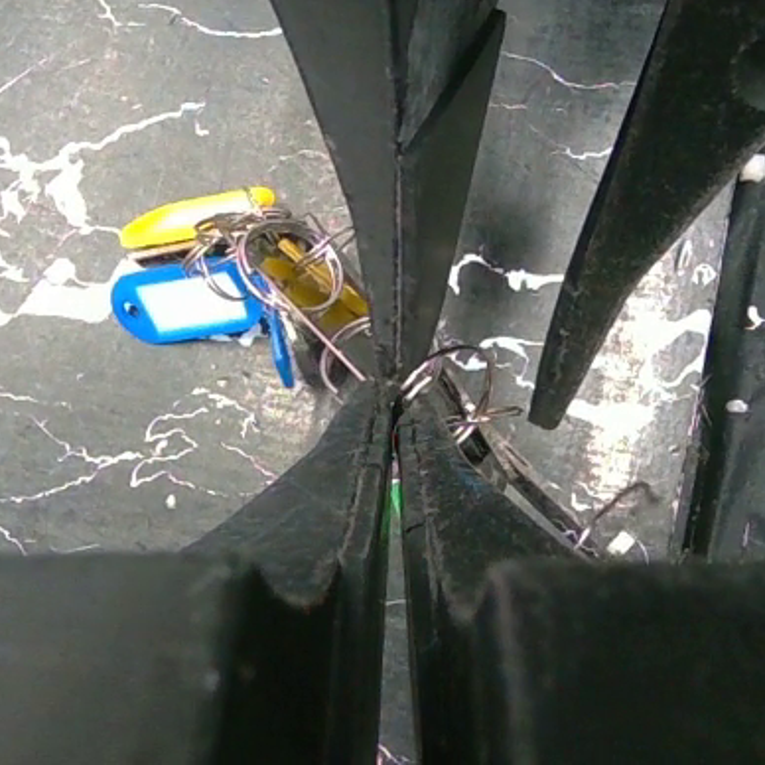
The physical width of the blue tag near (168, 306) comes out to 2.0 cm.
